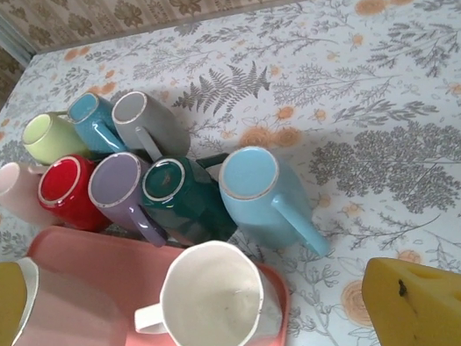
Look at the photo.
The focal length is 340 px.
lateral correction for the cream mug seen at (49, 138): 0.198 m to the left
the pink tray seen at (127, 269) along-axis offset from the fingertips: 0.254 m
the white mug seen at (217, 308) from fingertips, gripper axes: 0.026 m to the right, 0.204 m down, 0.158 m forward
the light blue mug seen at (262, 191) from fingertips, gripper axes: 0.063 m to the right, 0.090 m down, 0.184 m forward
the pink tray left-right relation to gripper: left
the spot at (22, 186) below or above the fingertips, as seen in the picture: above
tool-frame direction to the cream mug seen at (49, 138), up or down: down
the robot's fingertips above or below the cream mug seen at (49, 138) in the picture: below
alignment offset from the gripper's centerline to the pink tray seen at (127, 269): 0.077 m to the left, 0.249 m down
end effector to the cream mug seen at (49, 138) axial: 0.378 m
